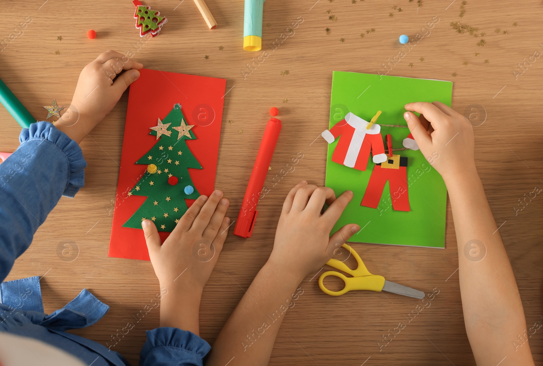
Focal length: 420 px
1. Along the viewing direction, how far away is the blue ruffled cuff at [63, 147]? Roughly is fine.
Looks like 0.47 m.
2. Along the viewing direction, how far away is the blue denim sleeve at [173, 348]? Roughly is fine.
Looks like 0.46 m.
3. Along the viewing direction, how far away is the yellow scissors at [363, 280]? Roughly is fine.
Looks like 0.51 m.
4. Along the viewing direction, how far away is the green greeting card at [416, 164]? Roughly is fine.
Looks like 0.53 m.
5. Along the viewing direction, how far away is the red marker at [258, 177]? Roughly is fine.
Looks like 0.50 m.
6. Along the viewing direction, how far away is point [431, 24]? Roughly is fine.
Looks like 0.53 m.
